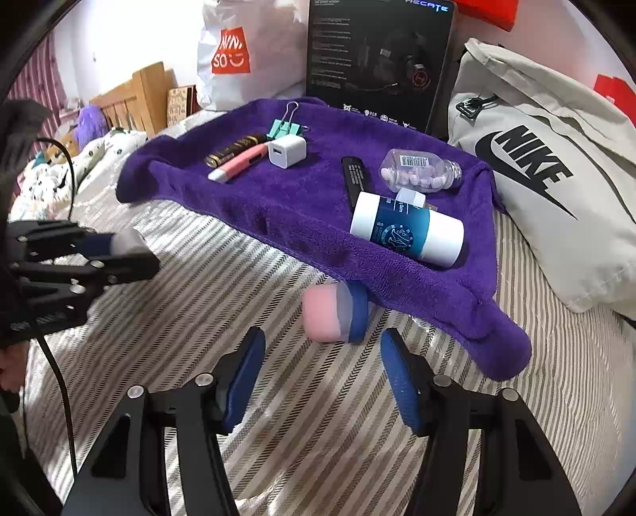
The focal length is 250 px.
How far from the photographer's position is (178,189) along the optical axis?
0.604ft

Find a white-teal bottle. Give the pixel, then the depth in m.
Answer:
(406, 232), 0.145 m

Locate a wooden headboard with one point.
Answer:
[135,99]

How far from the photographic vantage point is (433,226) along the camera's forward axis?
142 millimetres

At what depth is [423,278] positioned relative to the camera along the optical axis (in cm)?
12.0

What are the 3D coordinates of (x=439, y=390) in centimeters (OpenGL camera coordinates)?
(3.6, -3.8, -6.4)

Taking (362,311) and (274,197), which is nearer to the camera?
(362,311)

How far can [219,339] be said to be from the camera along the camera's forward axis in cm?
13.3

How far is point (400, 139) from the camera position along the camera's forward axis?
0.247 metres

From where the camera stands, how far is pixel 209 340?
0.132 metres

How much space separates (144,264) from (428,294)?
173 millimetres

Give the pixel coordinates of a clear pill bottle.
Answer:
(421, 172)

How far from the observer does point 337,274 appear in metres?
0.154

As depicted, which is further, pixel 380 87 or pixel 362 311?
pixel 380 87

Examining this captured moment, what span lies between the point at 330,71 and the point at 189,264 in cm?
34.2

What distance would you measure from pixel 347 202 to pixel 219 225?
10.9cm

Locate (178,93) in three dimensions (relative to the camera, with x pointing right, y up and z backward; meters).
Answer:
(-0.470, 0.577, -0.535)

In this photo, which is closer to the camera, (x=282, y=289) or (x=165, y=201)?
(x=282, y=289)

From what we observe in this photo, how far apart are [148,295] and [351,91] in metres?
0.370

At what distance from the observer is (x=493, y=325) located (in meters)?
0.105
